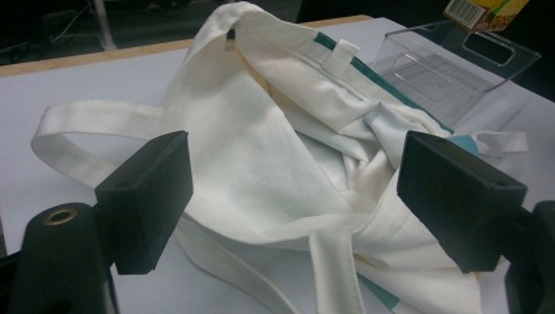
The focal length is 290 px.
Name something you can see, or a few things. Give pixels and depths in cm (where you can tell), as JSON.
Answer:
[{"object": "clear tray", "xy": [444, 64]}, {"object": "tote bag", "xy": [275, 162], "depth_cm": 23.6}]

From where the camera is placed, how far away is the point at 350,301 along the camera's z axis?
108 millimetres

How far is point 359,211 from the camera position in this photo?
0.744ft

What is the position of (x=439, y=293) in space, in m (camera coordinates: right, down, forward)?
(0.116, 0.098, 0.202)

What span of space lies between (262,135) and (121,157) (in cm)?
14.6

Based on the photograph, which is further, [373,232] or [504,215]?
[373,232]

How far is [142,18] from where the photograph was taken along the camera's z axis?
1806 mm

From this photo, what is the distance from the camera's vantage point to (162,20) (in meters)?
1.844

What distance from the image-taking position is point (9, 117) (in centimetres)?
29.1

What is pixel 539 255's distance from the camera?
0.202ft

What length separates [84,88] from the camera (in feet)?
1.117

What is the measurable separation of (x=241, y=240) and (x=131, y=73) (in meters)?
0.305

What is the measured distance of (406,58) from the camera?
0.416 meters

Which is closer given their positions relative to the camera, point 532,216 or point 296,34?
point 532,216

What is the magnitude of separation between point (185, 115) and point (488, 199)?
230 millimetres

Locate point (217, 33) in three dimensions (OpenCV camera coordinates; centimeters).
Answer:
(-4.6, -9.5, 21.6)

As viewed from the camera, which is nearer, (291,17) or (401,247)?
(401,247)

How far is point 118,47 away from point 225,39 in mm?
1596
